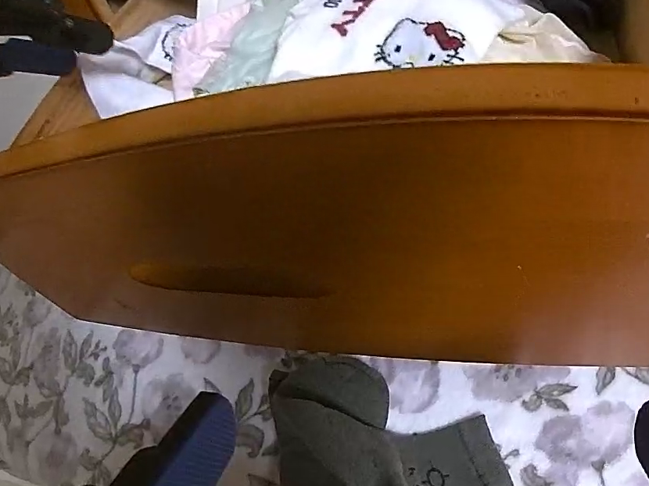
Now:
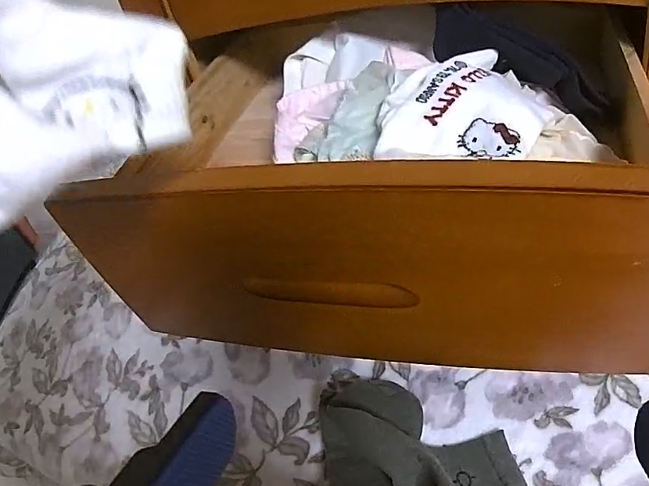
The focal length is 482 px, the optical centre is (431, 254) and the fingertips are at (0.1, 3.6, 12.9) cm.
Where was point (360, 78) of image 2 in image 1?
out of view
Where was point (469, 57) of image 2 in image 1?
out of view
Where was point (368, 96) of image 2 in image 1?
[275, 11]
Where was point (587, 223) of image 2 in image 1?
[587, 160]
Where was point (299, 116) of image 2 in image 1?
[203, 49]
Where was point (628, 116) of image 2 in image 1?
[628, 15]
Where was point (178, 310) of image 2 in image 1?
[87, 298]
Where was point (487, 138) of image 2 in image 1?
[416, 44]
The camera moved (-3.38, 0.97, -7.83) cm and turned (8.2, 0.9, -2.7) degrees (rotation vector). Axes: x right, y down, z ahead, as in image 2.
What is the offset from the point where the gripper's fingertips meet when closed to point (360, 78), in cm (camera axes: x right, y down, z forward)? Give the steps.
In image 1: out of view, so can't triangulate
Estimated depth ≈ 31.4 cm
Right of the camera ≈ -4.9 cm
Down from the camera ≈ -12.1 cm
Offset = (right, down, depth) − fingertips = (-4.9, -12.1, 31.4) − (0.1, 3.6, 12.9) = (-5.0, -15.7, 18.5) cm
Between the fingers? no
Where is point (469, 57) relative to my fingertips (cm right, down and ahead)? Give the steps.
In image 1: out of view, so can't triangulate
Estimated depth ≈ 30.0 cm
Right of the camera ≈ 2.5 cm
Down from the camera ≈ -13.1 cm
Offset = (right, down, depth) − fingertips = (2.5, -13.1, 30.0) − (0.1, 3.6, 12.9) = (2.4, -16.7, 17.1) cm
Between the fingers? no
